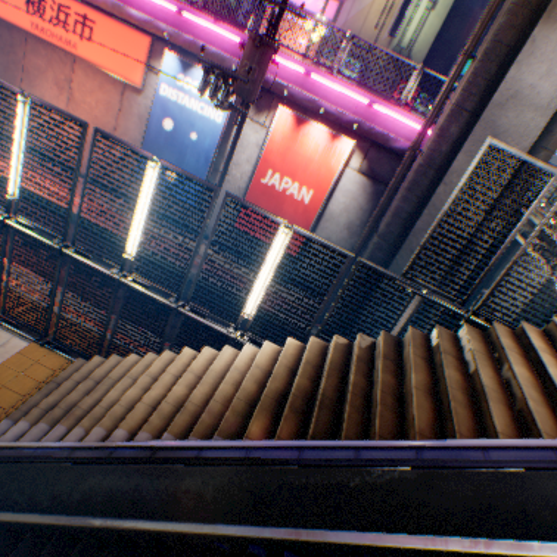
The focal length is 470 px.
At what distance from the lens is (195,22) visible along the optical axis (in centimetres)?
1708

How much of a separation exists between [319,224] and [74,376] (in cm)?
1119

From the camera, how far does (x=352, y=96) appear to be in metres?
16.6

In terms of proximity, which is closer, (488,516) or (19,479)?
(488,516)

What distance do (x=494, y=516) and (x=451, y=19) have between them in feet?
99.1

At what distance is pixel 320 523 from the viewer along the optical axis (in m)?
4.48

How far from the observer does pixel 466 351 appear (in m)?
7.34

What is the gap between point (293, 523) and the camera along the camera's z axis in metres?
4.56

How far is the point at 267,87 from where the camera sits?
54.8 ft

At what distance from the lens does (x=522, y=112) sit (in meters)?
13.2

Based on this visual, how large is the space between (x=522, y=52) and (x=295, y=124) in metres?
6.47

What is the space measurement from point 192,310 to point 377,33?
2335 centimetres

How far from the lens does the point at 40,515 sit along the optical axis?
5.39 m

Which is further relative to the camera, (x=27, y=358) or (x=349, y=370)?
(x=27, y=358)

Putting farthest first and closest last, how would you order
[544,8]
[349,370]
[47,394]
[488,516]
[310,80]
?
[310,80] > [544,8] > [47,394] > [349,370] > [488,516]

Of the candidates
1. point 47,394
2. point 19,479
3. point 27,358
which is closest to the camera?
point 19,479

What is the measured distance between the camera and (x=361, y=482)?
4.21 meters

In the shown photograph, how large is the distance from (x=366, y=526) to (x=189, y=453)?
77.5 inches

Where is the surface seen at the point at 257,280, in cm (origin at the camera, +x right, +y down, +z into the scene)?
(-42, 11, 885)

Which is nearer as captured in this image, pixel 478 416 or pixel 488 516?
pixel 488 516

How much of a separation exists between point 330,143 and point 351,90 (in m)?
1.88

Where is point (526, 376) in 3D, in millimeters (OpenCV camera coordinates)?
(3300, 1361, 6386)

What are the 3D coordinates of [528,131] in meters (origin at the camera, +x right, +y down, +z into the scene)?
(6.39, -3.61, 13.33)
